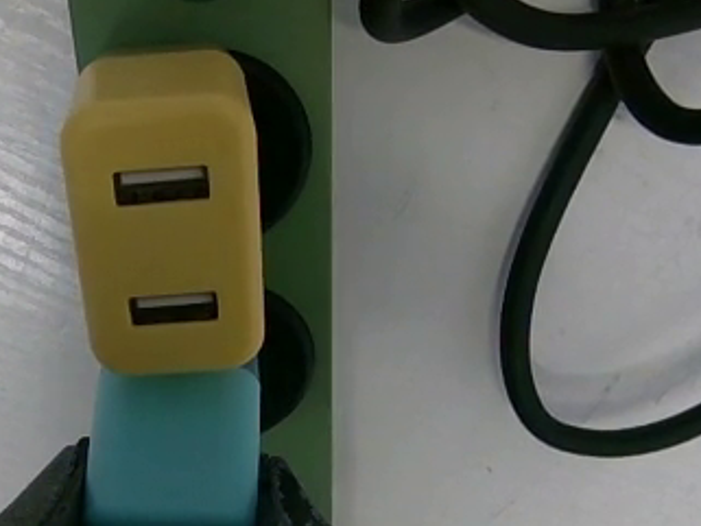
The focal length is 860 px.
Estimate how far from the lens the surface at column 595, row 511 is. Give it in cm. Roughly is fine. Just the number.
25
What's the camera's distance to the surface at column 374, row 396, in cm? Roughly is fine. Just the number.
22
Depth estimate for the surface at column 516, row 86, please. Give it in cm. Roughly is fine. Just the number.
20
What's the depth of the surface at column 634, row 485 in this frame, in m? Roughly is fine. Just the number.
0.25
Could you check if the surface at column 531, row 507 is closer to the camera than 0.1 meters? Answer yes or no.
no
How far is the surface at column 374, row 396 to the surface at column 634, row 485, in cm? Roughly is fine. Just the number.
9
